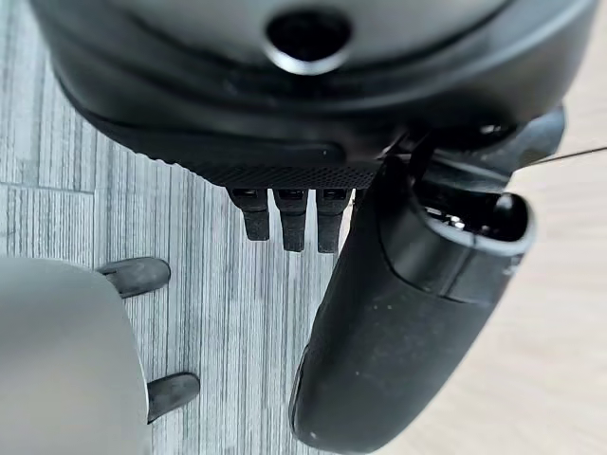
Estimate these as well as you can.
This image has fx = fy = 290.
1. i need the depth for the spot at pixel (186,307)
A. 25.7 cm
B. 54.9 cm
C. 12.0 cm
B.
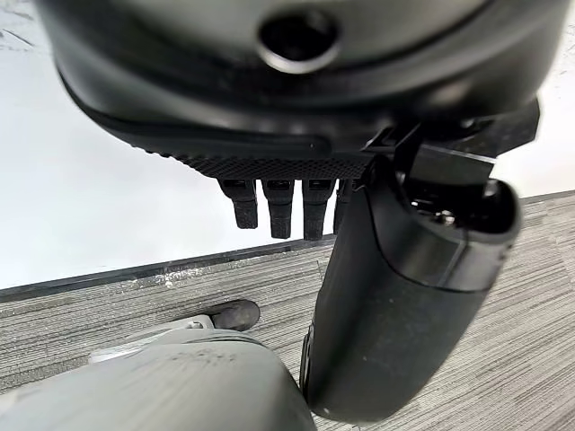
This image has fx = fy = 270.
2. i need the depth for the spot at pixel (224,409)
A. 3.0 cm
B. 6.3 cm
B.
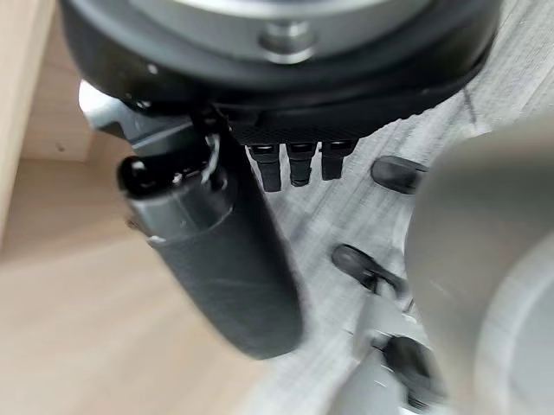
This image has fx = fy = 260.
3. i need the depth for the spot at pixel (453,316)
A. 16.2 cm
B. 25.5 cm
A.
